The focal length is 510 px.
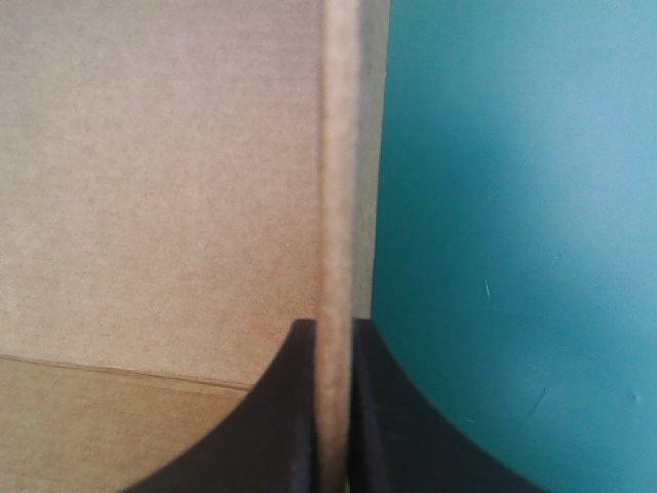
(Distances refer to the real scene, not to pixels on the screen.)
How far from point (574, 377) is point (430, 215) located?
0.102 metres

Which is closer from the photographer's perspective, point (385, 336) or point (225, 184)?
point (225, 184)

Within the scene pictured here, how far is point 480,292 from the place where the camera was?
0.258 meters

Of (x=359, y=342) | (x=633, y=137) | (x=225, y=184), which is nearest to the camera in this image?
(x=359, y=342)

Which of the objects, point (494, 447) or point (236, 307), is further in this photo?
point (494, 447)

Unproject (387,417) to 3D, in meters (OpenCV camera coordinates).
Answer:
(0.009, 0.030, 0.078)

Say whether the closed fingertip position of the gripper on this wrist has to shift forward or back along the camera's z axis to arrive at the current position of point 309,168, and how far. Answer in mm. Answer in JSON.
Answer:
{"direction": "forward", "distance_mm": 45}

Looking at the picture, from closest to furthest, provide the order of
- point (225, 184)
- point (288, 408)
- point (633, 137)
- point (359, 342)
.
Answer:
point (288, 408), point (359, 342), point (225, 184), point (633, 137)

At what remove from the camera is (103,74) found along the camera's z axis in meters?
0.178

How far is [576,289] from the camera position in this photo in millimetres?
240

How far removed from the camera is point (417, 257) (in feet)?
0.899

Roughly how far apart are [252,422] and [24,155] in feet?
0.534

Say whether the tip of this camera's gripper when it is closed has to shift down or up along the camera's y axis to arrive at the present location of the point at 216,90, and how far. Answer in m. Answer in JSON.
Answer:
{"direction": "up", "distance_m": 0.076}

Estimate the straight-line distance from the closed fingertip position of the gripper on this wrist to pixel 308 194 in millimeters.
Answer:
63

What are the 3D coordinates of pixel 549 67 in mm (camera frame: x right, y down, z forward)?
(111, -77, 255)

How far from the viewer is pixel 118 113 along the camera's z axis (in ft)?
0.588

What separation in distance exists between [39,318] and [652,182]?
0.267m

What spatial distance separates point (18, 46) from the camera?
18.5cm

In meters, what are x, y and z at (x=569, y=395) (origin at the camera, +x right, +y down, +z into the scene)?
(0.112, 0.080, 0.237)

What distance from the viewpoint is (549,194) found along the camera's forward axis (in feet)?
0.817

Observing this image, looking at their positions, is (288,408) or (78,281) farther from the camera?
(78,281)

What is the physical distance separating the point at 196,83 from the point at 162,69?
0.013 meters

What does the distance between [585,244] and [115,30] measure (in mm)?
218

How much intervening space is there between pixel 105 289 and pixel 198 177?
0.187 feet

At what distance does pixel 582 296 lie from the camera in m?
0.239

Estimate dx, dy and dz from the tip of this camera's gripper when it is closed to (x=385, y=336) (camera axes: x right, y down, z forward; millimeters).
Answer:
(30, 30, 155)

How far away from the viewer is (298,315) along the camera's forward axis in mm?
177
